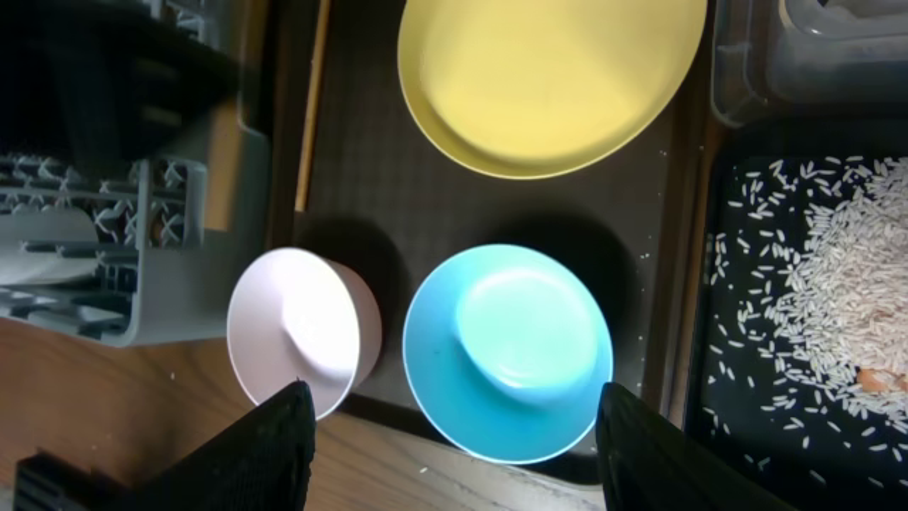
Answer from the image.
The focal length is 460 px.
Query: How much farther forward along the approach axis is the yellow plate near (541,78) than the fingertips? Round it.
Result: 24 cm
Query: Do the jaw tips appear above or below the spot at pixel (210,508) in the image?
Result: above
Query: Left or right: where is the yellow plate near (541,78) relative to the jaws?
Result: right
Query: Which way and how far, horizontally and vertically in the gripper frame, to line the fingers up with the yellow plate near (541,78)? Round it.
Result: right 6 cm, up 5 cm
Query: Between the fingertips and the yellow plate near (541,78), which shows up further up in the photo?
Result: the yellow plate near (541,78)
